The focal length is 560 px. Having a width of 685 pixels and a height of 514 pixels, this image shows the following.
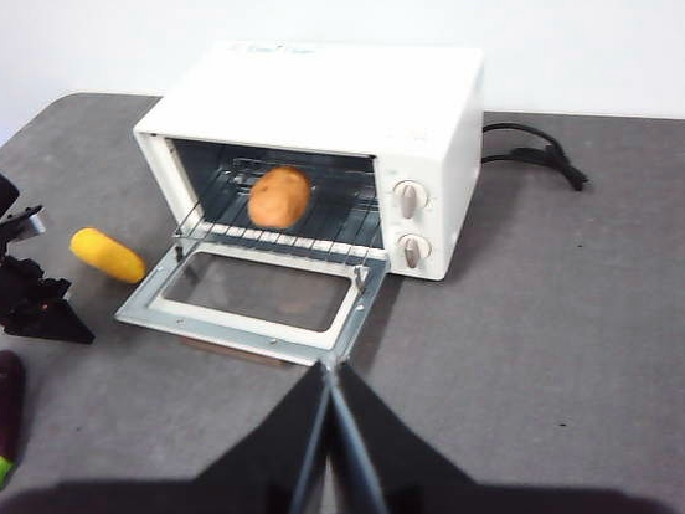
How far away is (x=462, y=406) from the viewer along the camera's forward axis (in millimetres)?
567

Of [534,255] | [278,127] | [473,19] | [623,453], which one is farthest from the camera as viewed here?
[473,19]

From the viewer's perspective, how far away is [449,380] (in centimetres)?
58.9

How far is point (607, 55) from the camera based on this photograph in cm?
80.3

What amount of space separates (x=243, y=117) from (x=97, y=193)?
0.405 meters

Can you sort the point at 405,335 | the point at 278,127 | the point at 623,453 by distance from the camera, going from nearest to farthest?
the point at 623,453 → the point at 278,127 → the point at 405,335

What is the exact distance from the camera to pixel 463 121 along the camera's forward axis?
588mm

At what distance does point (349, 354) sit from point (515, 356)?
0.580 ft

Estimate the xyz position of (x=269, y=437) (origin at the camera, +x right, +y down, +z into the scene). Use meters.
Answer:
(-0.012, 0.029, 0.090)

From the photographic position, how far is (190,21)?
961 mm

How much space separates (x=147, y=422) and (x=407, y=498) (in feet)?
1.969

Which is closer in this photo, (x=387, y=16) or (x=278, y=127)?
(x=278, y=127)

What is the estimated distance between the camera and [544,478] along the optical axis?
1.668 feet

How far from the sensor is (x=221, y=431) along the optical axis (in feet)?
1.916

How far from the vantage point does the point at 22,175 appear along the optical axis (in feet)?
3.161

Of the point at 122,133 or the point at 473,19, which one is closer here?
the point at 473,19

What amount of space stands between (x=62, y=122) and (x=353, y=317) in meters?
0.780

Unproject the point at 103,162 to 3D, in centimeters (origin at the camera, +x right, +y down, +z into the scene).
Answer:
(-41.0, -16.3, 96.2)

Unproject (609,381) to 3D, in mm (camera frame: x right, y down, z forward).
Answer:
(267, 125, 563)

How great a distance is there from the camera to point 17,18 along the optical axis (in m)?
1.052

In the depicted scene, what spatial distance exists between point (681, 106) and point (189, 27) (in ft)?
2.589

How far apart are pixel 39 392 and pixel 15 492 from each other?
11.8 centimetres
